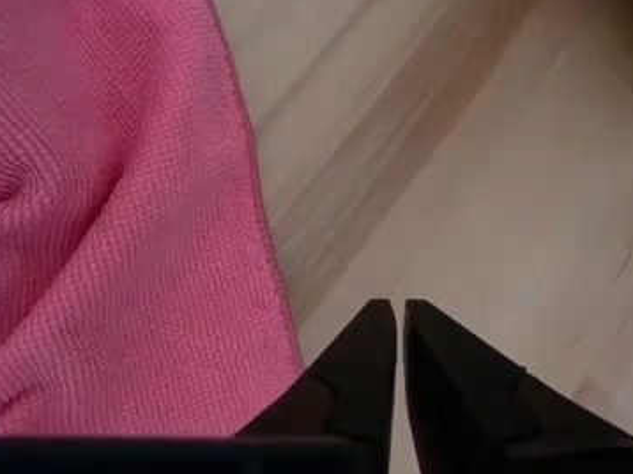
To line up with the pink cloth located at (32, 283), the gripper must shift left.
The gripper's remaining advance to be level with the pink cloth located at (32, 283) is 0.037m.
